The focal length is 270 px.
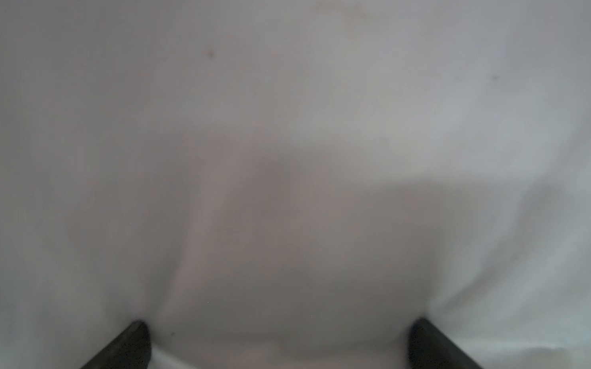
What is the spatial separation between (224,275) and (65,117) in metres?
0.073

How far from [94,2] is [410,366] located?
0.159 metres

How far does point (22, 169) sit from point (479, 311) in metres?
0.171

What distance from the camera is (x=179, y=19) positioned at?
81 mm

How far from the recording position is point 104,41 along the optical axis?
81 millimetres

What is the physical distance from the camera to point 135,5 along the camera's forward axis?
0.261 feet

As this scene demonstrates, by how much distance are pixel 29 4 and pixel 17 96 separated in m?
0.027

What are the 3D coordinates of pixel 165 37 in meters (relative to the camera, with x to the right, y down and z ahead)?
(-0.041, -0.043, 0.082)

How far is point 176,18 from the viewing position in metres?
0.081

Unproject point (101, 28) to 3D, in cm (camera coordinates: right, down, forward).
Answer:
(-6.0, -4.5, 8.0)

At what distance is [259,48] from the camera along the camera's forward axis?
84 millimetres

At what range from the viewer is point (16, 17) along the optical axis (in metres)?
0.078

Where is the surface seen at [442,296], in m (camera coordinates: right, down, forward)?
(0.055, 0.039, 0.104)

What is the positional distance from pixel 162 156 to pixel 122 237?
0.032m

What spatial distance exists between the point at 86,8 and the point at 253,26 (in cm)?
5.1

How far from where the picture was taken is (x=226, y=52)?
3.30 inches

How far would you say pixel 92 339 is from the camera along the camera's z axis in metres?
0.099

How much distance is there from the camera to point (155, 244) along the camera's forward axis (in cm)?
9.4

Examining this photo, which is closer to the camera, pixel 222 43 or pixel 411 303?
pixel 222 43
